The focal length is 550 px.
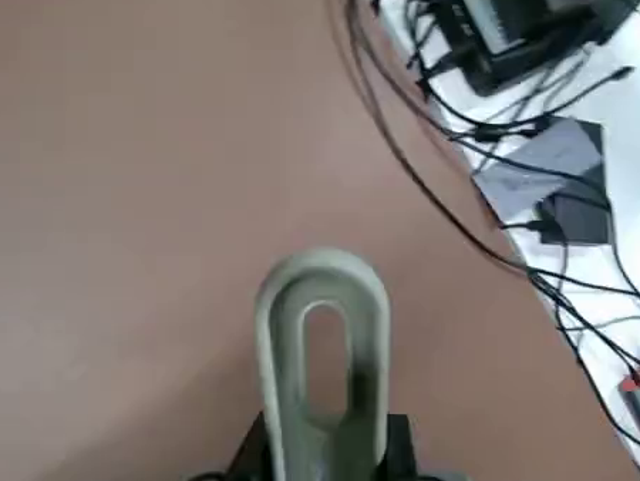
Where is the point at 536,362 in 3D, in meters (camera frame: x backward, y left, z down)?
(-0.604, -0.246, 0.138)

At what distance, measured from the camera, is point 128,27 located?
1.683ft

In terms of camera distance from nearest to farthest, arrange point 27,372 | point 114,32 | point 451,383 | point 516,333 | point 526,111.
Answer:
1. point 27,372
2. point 114,32
3. point 451,383
4. point 516,333
5. point 526,111

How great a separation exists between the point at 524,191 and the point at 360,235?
0.197m

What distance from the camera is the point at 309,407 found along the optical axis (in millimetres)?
136

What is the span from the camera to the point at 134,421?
0.459m

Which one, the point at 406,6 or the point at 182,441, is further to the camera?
the point at 406,6

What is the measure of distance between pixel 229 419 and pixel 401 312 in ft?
0.645

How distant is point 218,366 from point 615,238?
510 mm

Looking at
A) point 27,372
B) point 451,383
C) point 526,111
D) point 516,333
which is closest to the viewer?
point 27,372

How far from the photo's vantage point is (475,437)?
1.846 feet

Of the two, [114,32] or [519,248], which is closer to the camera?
[114,32]

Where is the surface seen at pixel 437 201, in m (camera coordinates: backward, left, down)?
(-0.591, -0.127, -0.042)

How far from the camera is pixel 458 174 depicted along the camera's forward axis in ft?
1.992

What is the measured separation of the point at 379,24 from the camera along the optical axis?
605mm

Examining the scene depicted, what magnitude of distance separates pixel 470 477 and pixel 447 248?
0.791ft

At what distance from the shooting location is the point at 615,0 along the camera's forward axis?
729 mm

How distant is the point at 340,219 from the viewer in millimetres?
551

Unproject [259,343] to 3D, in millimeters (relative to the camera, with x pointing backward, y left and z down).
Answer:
(-126, 13, 23)

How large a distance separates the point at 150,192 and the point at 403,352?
0.283 metres

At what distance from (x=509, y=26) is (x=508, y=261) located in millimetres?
255

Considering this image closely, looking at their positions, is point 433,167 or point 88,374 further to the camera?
point 433,167

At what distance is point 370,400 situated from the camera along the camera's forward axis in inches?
5.07
